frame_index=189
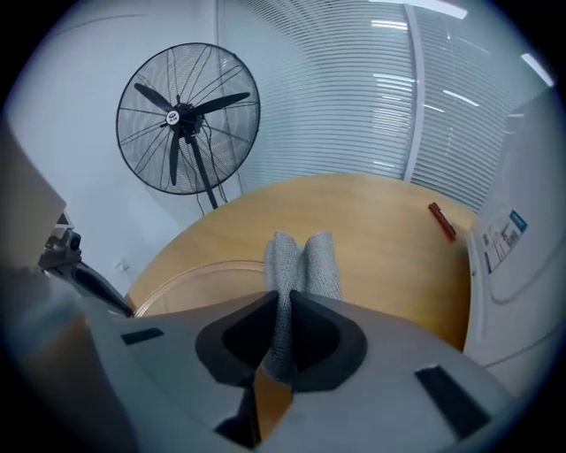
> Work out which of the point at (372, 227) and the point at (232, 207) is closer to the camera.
the point at (372, 227)
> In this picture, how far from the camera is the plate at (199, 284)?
13 cm
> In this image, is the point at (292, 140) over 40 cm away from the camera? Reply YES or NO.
YES
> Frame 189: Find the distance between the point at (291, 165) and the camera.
73 cm
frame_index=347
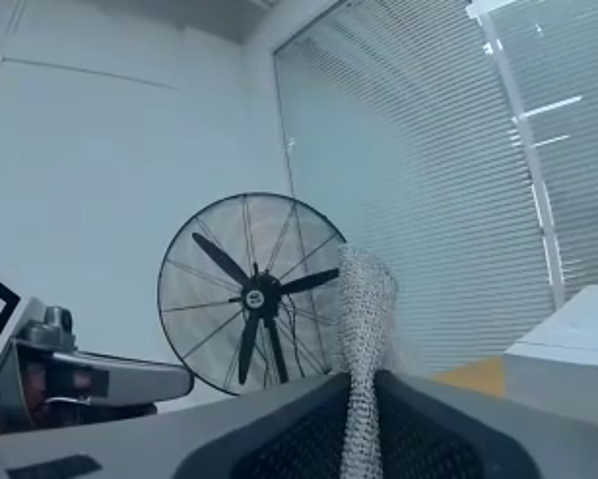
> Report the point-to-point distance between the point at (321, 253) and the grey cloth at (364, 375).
99 cm
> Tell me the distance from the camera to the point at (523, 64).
68 cm
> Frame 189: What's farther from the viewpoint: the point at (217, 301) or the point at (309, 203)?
the point at (309, 203)
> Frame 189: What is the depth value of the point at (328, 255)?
12 cm
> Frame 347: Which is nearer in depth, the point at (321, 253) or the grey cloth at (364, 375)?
the grey cloth at (364, 375)
